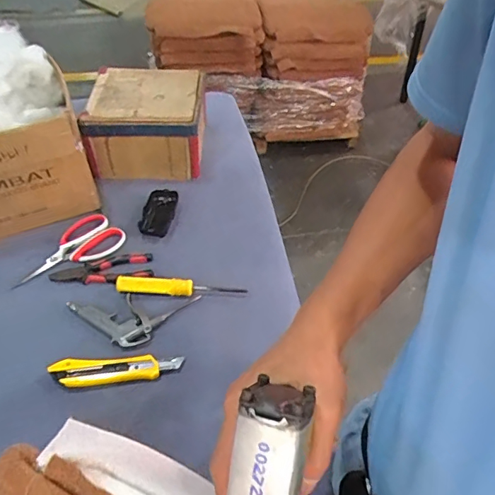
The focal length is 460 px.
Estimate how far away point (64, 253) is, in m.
0.764
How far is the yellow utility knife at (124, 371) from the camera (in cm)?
61.0
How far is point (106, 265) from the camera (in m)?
0.729
